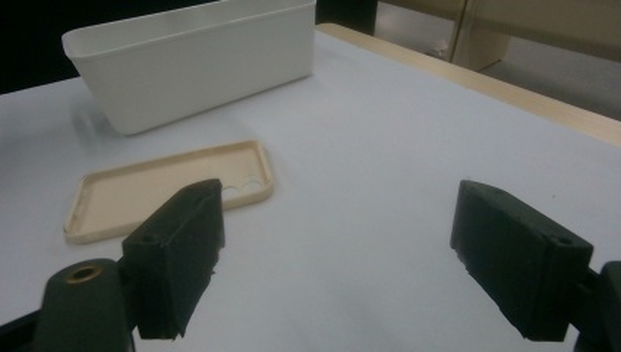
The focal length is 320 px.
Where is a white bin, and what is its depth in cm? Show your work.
Location: (167, 63)
Opposite edges: (87, 84), (313, 40)
Size in pixels = sqrt((313 - 87)^2 + (84 - 40)^2) = 230 px
Real size ≈ 25.7 cm
Depth = focal length * real size / size in pixels = 320 * 25.7 / 230 = 35.8 cm
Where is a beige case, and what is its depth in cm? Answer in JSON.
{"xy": [123, 192], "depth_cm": 28.6}
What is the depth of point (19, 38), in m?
0.599
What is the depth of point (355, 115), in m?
0.368
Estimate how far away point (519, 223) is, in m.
0.072
